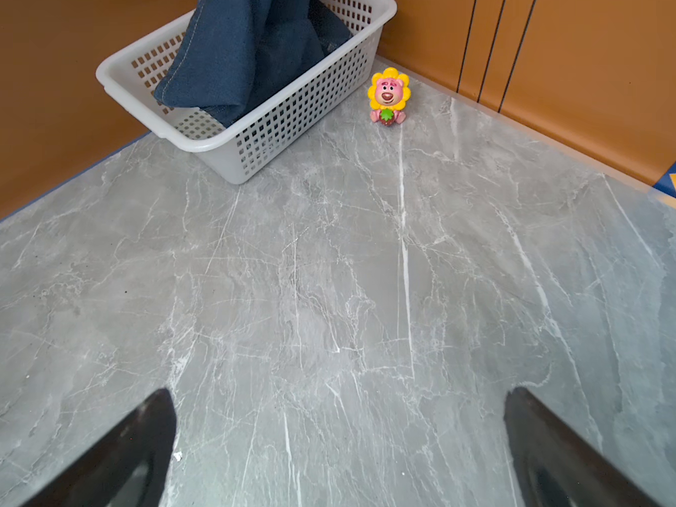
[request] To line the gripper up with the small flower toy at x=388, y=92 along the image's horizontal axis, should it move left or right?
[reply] right
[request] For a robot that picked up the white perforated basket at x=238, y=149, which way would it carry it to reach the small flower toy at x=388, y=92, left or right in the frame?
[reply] right
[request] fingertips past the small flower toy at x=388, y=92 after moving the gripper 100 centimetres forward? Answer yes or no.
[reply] yes
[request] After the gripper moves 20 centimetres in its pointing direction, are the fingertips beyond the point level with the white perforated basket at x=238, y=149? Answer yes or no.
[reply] no
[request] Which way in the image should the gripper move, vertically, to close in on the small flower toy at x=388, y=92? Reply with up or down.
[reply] up
